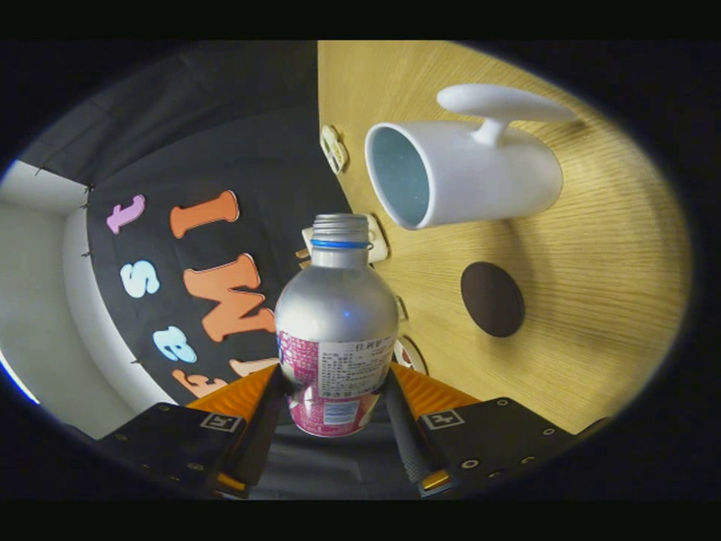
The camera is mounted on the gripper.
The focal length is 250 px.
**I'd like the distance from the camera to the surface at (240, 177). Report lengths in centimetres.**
The depth is 68.3cm.

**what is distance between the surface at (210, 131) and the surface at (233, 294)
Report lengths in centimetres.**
About 68.8cm, straight-line.

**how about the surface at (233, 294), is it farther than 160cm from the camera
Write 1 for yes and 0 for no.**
0

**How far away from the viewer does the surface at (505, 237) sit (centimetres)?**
It's about 21.3cm away.

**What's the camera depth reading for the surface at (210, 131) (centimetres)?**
Somewhere near 60.8cm.

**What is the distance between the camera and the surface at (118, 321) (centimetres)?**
Close to 65.2cm.

